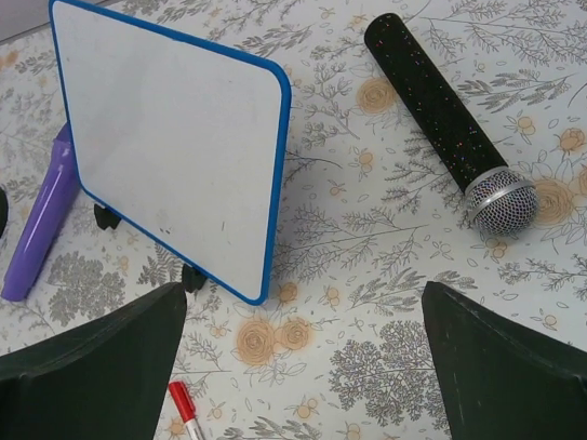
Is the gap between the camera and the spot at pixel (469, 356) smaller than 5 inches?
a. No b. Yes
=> b. Yes
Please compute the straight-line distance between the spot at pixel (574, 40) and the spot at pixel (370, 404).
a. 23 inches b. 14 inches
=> b. 14 inches
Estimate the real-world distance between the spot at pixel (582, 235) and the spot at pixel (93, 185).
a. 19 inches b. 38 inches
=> a. 19 inches
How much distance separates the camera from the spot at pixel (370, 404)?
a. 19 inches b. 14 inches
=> b. 14 inches
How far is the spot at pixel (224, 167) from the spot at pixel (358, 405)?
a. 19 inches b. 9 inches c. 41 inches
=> b. 9 inches
